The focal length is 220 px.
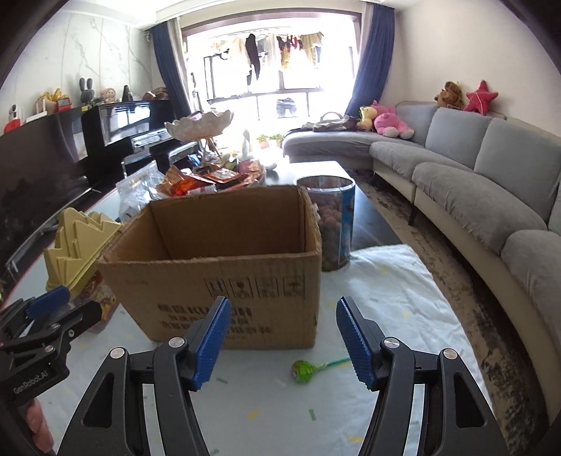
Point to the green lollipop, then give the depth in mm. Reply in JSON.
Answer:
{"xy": [304, 369], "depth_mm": 197}

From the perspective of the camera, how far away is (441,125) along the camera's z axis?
1262 mm

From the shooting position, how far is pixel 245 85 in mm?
3185

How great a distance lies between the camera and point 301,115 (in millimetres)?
3592

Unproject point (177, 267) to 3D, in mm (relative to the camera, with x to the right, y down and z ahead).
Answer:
(-84, 20, 157)

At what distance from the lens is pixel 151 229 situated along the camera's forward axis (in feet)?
0.923

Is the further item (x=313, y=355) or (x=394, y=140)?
(x=394, y=140)

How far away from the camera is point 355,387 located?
18.8 cm

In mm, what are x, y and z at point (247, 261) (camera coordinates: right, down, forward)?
(-26, 14, 153)

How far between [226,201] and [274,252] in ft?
0.344

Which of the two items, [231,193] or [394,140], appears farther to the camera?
[394,140]

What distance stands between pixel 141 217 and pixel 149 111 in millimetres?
2346

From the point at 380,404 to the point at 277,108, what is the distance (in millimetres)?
4336

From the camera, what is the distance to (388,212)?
134.3 cm

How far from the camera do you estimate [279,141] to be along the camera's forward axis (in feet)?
11.839

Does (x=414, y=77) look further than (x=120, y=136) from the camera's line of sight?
Yes

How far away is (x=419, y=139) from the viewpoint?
62.09 inches

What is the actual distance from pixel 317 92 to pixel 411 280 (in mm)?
4062
